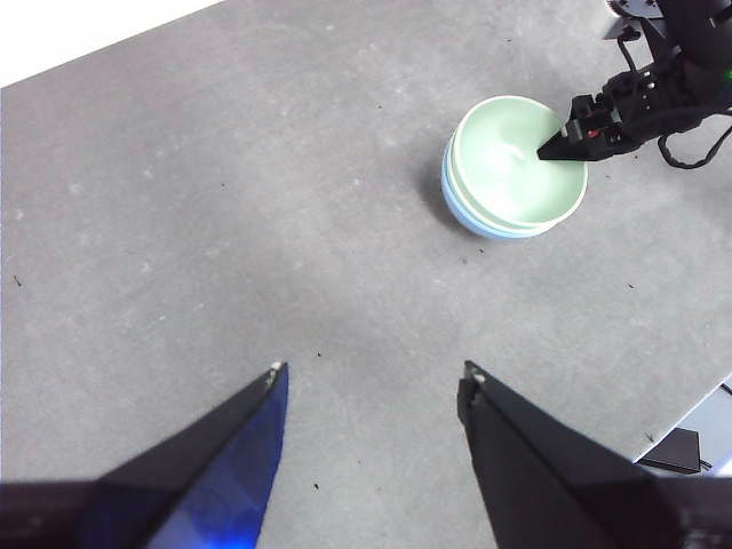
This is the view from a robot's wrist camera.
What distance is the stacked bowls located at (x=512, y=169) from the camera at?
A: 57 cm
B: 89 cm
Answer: A
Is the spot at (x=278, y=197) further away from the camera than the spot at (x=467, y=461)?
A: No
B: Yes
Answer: B
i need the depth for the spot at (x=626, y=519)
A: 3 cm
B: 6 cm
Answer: B
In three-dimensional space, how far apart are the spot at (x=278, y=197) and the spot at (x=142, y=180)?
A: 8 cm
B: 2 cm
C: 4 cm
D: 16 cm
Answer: D
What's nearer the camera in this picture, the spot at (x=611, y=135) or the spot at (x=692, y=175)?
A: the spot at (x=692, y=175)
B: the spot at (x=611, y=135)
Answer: B
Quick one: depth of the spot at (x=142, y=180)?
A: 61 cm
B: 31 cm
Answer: A
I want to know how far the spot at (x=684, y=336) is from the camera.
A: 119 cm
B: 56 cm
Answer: B
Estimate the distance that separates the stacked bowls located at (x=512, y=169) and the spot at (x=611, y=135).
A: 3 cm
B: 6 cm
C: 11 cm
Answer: C
